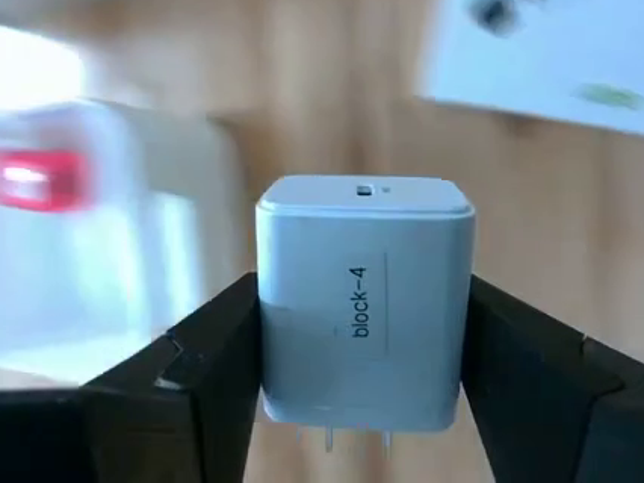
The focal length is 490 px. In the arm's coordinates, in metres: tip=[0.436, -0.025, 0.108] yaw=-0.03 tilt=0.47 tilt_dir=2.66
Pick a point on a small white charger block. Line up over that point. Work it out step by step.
Small white charger block: at (363, 302)
Spot straight below the gripper: (369, 299)
Error right in the image ≈ 0.007 m
Error up in the image ≈ 0.007 m
Image right, in the arm's axes = (cos(yaw), sin(yaw)) = (cos(-0.03), sin(-0.03)) = (1.000, -0.030)
Image up, in the arm's axes = (-sin(yaw), cos(yaw)) = (0.030, 1.000)
Move = error right × image right + error up × image up = 0.007 × (1.000, -0.030) + 0.007 × (0.030, 1.000) = (0.007, 0.007) m
Goal = tip + move = (0.436, -0.025) + (0.007, 0.007) = (0.443, -0.018) m
Distance to move = √(0.007² + 0.007²) = 0.010 m
Already lined up (within 0.02 m)? 0.010 < 0.02, so yes
